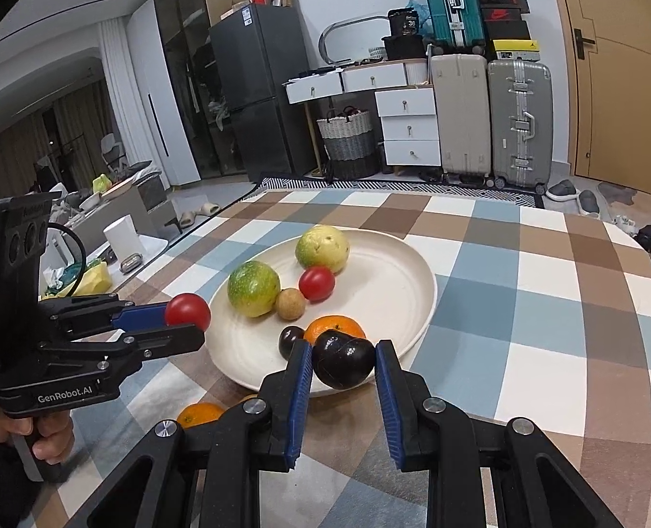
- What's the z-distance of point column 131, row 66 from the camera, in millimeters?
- About 2840 mm.
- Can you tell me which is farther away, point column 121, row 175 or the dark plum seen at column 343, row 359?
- Point column 121, row 175 is the more distant one.
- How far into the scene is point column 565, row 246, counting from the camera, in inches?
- Estimated at 10.3 in.
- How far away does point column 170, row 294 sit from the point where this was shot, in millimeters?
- I'd estimate 361 mm.
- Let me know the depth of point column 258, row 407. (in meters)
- 0.076 m.
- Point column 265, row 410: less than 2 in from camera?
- no
